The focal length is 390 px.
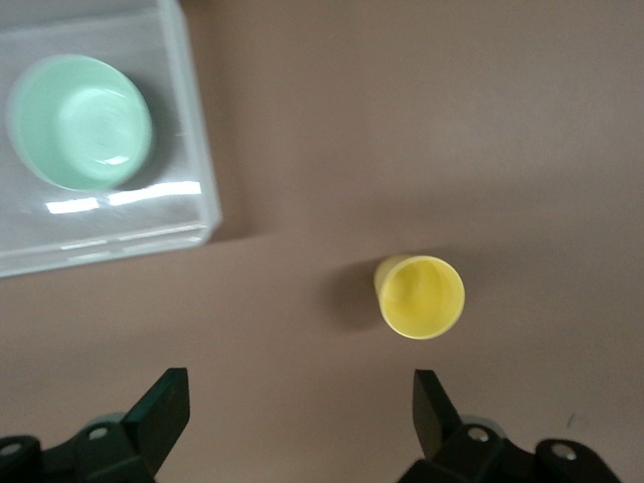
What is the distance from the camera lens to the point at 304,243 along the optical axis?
420 mm

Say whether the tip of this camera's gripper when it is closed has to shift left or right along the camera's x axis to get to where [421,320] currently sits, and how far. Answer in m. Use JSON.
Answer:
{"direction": "right", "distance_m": 0.105}

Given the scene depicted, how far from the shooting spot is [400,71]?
1.328 feet

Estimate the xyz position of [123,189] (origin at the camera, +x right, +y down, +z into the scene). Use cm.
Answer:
(-20.9, -5.8, 40.2)

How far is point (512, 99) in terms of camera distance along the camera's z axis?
0.416 meters

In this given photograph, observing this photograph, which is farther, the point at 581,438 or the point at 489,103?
the point at 581,438

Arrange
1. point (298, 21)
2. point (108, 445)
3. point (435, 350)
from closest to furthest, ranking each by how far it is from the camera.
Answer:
point (108, 445)
point (298, 21)
point (435, 350)

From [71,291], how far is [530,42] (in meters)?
0.554

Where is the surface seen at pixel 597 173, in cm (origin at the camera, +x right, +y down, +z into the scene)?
(30.4, -8.1, 43.2)

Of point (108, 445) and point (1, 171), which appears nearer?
point (108, 445)

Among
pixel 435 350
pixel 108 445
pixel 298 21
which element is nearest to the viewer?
pixel 108 445

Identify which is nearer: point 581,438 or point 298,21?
point 298,21

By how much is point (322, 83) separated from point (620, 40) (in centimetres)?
32.3

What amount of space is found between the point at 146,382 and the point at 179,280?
123mm

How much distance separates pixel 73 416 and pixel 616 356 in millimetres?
629

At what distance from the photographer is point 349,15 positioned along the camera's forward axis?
0.395 m

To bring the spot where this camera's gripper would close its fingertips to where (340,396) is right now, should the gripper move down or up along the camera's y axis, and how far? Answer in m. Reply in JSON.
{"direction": "down", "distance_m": 0.110}

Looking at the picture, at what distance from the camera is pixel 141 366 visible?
425mm

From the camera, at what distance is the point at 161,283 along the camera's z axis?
0.416 m

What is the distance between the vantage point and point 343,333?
1.427ft

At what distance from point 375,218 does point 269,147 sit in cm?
13.6

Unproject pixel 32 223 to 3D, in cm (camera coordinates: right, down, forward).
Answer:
(-30.3, -2.3, 40.1)

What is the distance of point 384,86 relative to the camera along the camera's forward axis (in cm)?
40.6

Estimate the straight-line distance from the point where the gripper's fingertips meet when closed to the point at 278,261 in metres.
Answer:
0.263

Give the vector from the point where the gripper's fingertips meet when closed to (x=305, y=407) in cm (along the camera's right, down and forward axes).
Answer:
(-1.2, 12.2, 27.9)

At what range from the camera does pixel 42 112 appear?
1.264 ft

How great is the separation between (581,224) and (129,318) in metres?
0.511
